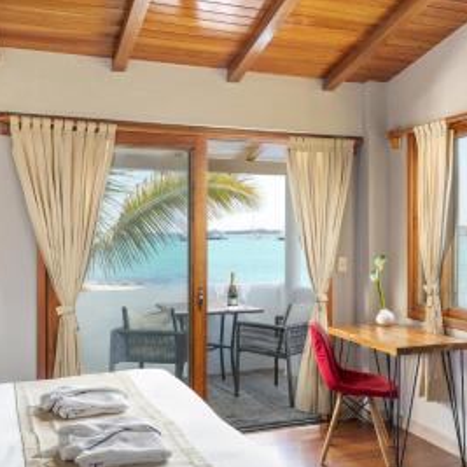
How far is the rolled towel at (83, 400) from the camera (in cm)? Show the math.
Edge pixels: (39, 403), (128, 403)
Physical size ≈ 34.6 cm
Size in the image = 128 - 39 = 89 px
Focal length ≈ 670 px
Depth = focal length * physical size / size in the image = 670 * 34.6 / 89 = 260.5 cm
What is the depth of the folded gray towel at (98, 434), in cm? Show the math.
Edge pixels: (56, 451), (150, 423)
Physical size ≈ 32.0 cm
Size in the image = sqrt((150 - 56)^2 + (451 - 423)^2) = 98 px
Depth = focal length * physical size / size in the image = 670 * 32.0 / 98 = 218.8 cm
